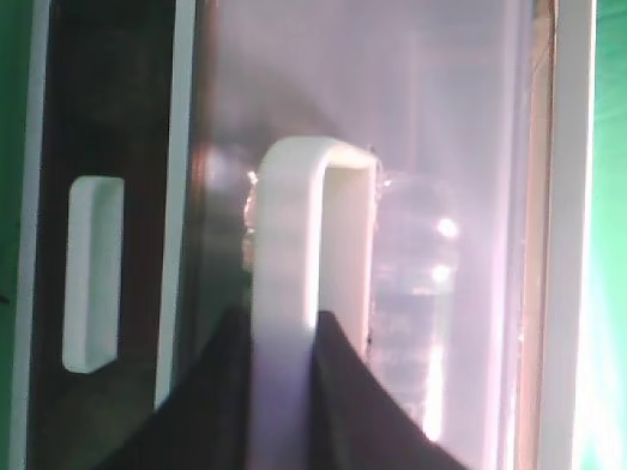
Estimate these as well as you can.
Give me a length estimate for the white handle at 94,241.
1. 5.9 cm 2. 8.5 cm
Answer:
2
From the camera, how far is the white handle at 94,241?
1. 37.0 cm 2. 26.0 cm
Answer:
2
